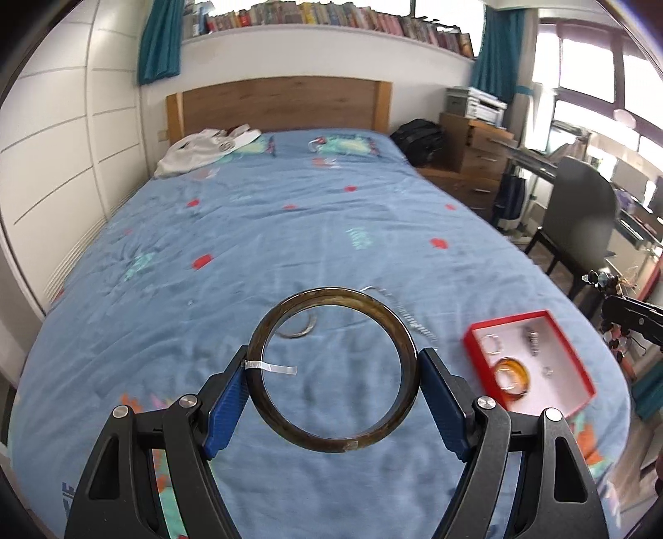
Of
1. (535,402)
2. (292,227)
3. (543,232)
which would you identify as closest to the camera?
(535,402)

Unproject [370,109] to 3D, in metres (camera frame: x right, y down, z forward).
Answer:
(0.239, -1.210, 1.481)

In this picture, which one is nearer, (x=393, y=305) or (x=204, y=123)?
(x=393, y=305)

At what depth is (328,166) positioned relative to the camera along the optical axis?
3.463 ft

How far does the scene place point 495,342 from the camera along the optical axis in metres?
0.366

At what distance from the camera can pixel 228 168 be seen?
39.78 inches

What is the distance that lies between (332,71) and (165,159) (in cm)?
120.9

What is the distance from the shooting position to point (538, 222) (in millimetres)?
1480

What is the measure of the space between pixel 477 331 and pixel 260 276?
390 millimetres

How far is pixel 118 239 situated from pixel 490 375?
37.63 inches

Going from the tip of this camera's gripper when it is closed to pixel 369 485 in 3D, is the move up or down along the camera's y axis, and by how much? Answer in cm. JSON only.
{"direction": "down", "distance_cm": 19.0}

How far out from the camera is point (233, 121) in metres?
1.356

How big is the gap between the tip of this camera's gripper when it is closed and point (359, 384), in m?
0.207

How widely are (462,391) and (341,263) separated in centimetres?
43.3

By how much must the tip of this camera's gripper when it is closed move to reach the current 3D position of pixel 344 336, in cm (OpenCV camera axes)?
(1.2, 4.4, 23.6)

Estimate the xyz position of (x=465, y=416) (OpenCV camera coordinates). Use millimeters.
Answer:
(41, 43, 65)

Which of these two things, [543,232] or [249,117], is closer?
[543,232]

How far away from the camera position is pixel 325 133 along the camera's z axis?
4.265 feet

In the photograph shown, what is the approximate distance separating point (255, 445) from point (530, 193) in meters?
2.214

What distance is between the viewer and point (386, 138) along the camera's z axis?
4.629 feet

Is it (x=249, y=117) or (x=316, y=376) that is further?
(x=249, y=117)

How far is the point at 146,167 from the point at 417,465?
87.62 inches

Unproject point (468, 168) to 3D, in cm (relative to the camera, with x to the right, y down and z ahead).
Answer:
(95.0, -82.3, 153.7)

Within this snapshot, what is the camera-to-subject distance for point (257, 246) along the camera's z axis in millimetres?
534

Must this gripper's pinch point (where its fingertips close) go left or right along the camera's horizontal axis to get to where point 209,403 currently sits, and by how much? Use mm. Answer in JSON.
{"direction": "left", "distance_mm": 42}

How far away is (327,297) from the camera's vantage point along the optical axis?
4.64 inches

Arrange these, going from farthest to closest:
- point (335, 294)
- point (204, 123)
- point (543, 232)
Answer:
point (204, 123) → point (543, 232) → point (335, 294)
